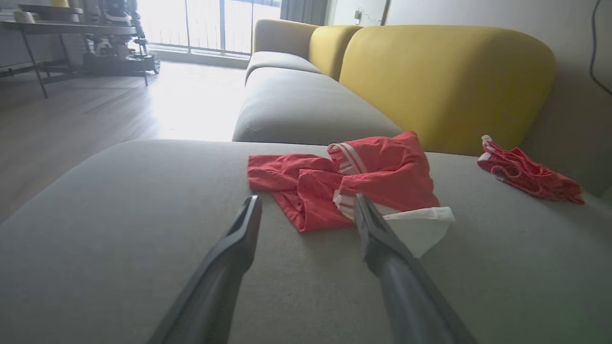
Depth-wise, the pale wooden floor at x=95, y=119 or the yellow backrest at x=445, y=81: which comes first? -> The yellow backrest
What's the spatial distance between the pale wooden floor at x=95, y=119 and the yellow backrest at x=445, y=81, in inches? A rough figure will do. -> 72 in
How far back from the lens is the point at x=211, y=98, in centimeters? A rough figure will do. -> 205 cm
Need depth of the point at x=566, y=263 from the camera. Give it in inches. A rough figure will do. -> 11 in
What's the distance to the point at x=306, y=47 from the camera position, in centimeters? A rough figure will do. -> 261 cm
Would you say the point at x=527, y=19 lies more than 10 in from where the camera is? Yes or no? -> Yes
